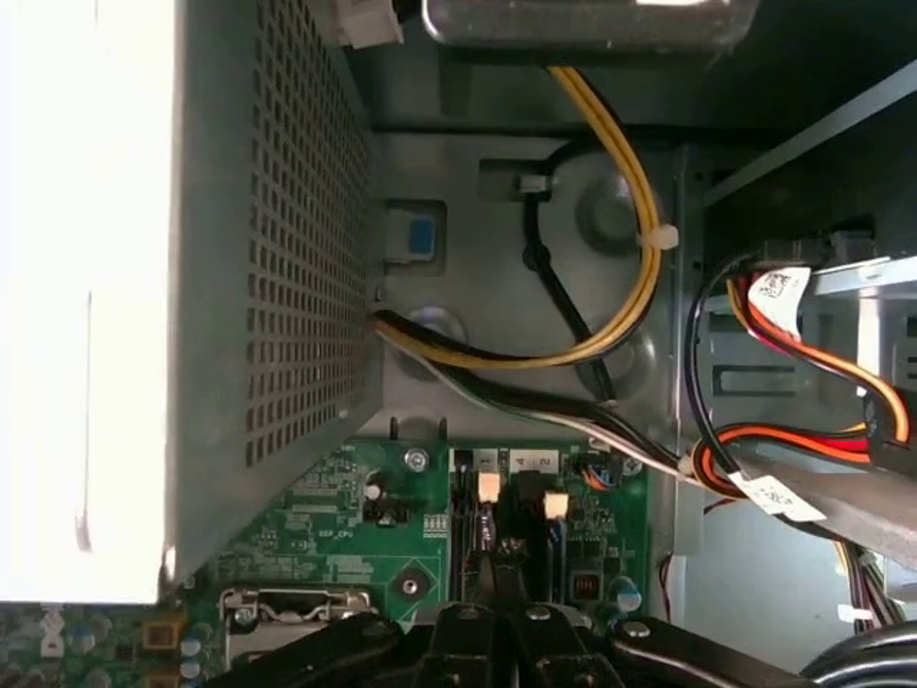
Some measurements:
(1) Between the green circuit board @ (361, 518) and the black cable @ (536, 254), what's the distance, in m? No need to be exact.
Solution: 0.11
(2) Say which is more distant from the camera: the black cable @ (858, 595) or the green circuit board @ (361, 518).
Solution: green circuit board
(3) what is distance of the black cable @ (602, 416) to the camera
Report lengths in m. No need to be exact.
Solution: 0.19
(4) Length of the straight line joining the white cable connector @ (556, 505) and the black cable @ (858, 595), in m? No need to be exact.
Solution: 0.08
